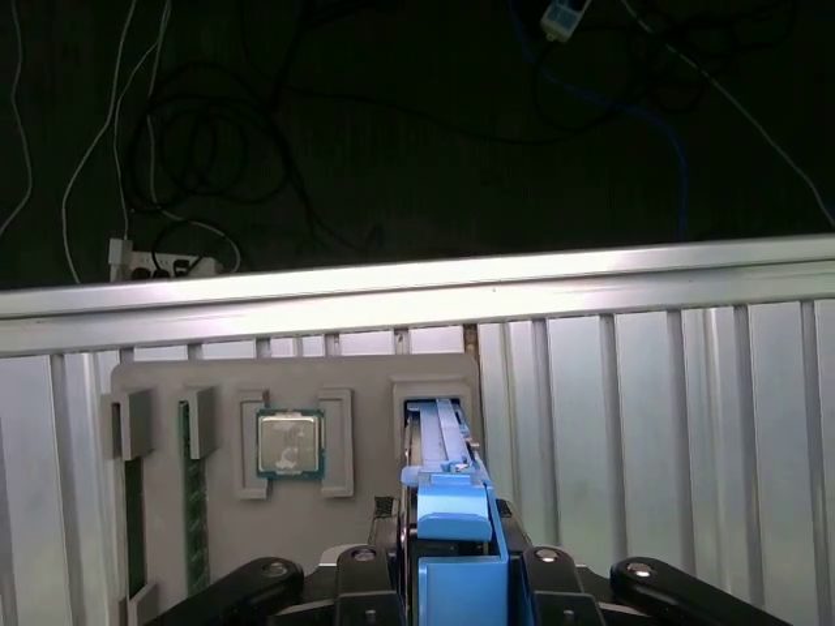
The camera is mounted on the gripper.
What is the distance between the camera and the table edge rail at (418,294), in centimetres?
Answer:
30.0 centimetres
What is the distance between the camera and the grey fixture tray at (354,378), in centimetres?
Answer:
29.2 centimetres
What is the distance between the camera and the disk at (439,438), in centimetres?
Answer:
19.1 centimetres
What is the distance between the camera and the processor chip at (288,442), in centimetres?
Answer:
27.9 centimetres
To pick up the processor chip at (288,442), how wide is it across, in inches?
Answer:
1.4 inches
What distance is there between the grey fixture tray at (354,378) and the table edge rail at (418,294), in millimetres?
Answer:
61 millimetres
